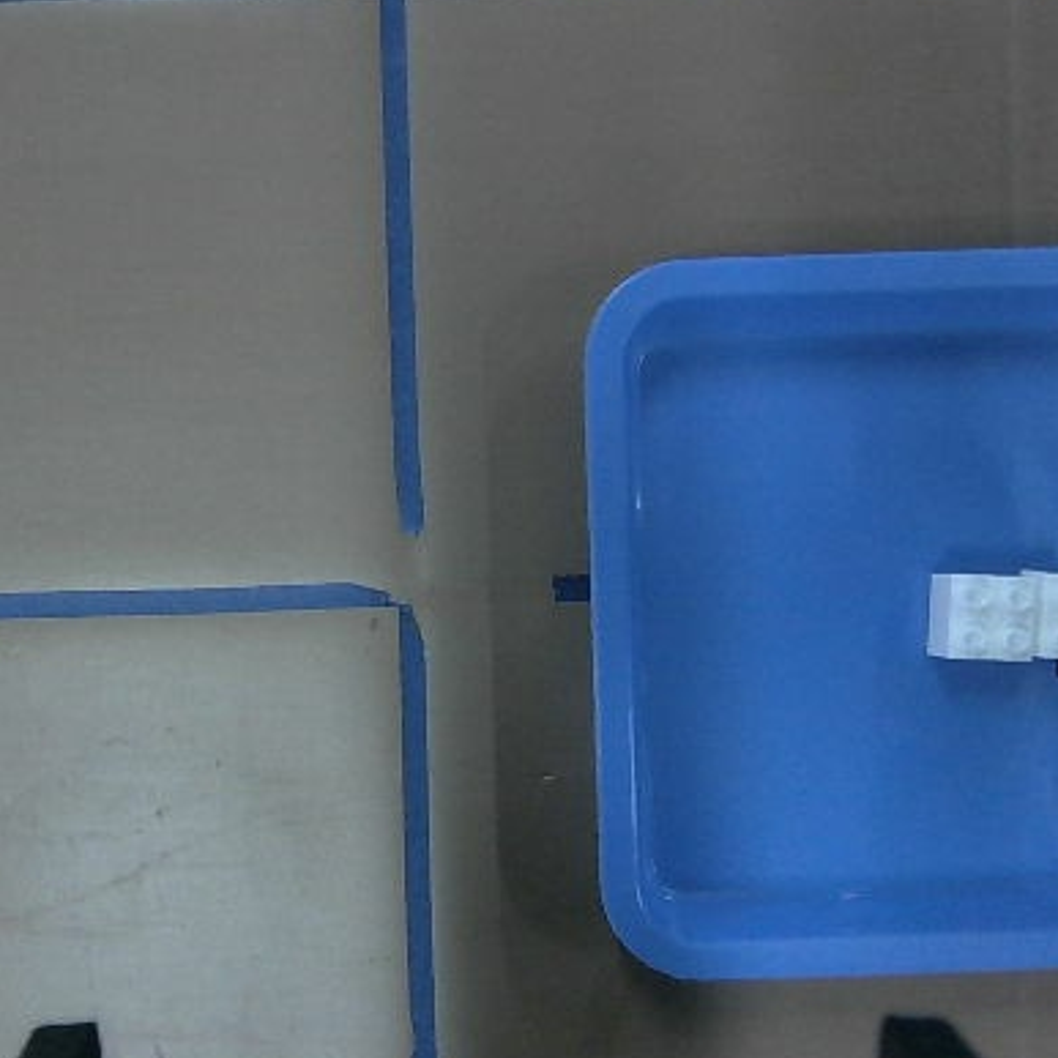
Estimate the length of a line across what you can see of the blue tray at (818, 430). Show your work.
Real size ≈ 26.4 cm
Edge pixels: (923, 255), (943, 968)
Apparent size = √((943 − 923)² + (968 − 255)²) = 713 px
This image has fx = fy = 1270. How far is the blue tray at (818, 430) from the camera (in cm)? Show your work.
Distance from the camera = focal length × real size / apparent size = 1270 × 26.4 / 713 = 47.0 cm
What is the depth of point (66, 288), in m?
0.498
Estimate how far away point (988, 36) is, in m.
0.491
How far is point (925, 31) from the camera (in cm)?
49.1
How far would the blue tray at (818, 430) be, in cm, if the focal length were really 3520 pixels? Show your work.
Distance from the camera = focal length × real size / apparent size = 3520 × 26.4 / 713 = 130.3 cm
